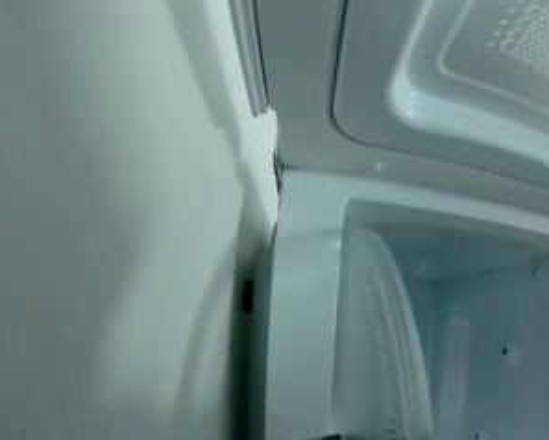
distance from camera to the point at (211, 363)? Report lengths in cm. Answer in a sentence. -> Measured from the camera, the point at (211, 363) is 10.3 centimetres away.
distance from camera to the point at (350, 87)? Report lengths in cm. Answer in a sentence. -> Measured from the camera, the point at (350, 87) is 7.7 centimetres away.
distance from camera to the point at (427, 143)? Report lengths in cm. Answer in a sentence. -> Measured from the camera, the point at (427, 143) is 8.8 centimetres away.
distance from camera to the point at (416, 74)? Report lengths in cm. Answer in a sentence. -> Measured from the camera, the point at (416, 74) is 7.6 centimetres away.
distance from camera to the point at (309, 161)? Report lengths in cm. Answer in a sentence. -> Measured from the camera, the point at (309, 161) is 11.5 centimetres away.
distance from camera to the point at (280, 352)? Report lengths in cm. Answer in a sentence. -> Measured from the camera, the point at (280, 352) is 10.6 centimetres away.
